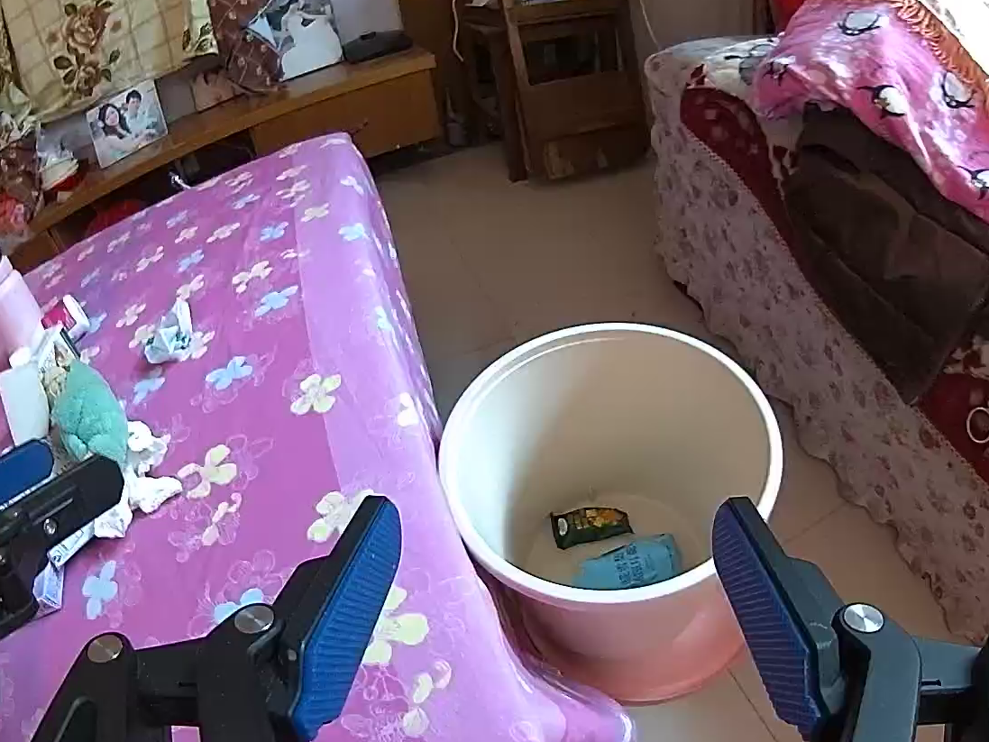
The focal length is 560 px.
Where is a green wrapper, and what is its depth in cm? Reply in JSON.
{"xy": [590, 524], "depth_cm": 61.5}
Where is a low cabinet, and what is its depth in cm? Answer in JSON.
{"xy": [327, 105], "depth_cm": 130.9}
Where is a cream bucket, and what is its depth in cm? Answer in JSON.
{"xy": [760, 420], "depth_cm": 41.3}
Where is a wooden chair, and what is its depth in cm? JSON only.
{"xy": [562, 41], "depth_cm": 139.2}
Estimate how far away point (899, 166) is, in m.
0.469
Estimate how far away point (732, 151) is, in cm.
66.0
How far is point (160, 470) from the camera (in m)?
0.319
